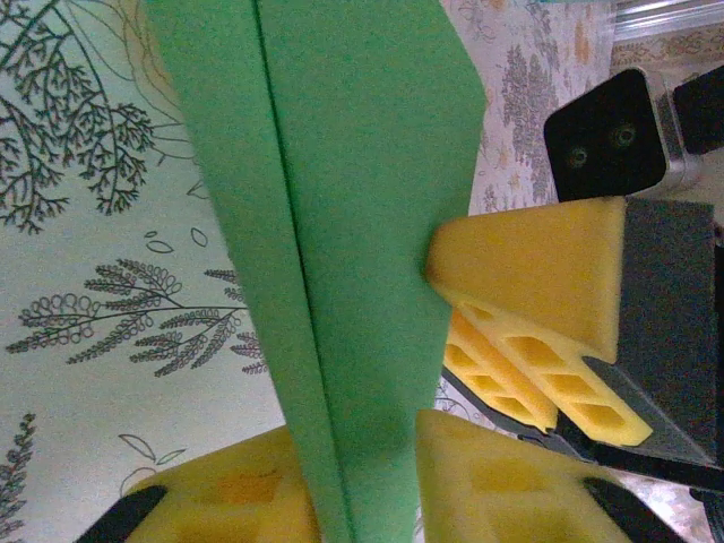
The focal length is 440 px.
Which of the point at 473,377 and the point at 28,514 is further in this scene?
the point at 473,377

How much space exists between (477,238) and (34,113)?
86 millimetres

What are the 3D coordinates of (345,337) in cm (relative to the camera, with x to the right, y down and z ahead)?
(-0.4, 1.2, 8.2)

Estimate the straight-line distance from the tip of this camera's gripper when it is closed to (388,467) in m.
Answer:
0.009

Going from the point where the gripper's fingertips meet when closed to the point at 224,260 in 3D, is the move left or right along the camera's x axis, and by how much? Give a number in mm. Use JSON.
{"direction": "left", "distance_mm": 38}

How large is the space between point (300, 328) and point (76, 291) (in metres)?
0.046

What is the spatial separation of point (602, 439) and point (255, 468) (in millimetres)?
80

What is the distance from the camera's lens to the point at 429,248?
95mm

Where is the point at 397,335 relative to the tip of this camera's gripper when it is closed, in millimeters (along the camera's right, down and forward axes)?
(5, -22, -6)

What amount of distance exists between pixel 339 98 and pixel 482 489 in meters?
0.066

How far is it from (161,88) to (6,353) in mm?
60

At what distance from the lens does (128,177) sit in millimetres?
91

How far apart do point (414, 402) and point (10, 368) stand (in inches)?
3.01

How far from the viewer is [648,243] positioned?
0.278ft

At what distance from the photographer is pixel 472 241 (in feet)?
0.308

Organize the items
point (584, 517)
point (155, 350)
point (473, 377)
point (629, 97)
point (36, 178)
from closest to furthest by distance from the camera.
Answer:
point (584, 517) → point (36, 178) → point (155, 350) → point (473, 377) → point (629, 97)

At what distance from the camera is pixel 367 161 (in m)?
0.074

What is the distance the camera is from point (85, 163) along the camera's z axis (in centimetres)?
8.4

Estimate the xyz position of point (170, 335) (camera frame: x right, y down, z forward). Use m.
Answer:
(-0.046, 0.015, 0.102)

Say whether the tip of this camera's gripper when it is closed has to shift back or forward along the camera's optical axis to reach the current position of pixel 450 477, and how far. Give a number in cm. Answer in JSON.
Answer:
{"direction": "back", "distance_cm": 2.9}

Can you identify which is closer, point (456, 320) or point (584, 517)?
point (584, 517)

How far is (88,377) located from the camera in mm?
88

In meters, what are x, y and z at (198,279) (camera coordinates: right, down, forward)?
(-0.041, 0.002, 0.107)

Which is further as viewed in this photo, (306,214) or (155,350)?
(155,350)

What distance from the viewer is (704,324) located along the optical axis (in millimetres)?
88

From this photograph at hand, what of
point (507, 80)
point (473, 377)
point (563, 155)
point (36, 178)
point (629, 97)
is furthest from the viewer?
point (507, 80)

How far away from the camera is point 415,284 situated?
90mm
